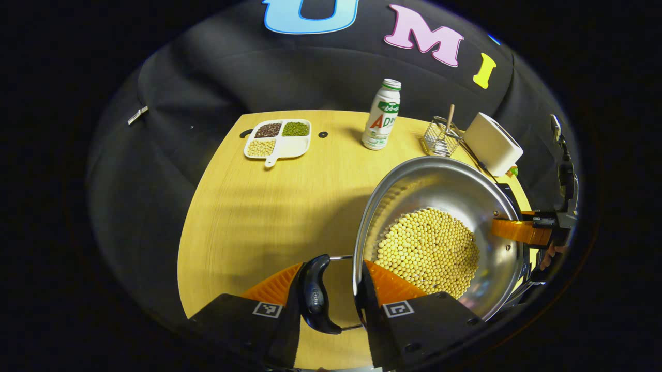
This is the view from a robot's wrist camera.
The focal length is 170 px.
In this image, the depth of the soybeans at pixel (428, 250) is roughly 18 centimetres.
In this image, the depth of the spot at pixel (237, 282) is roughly 19 centimetres.
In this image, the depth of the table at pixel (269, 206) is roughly 28 centimetres.
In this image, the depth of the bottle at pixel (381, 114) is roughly 30 centimetres.
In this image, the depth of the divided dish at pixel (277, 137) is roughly 37 centimetres.
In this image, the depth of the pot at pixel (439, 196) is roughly 21 centimetres.
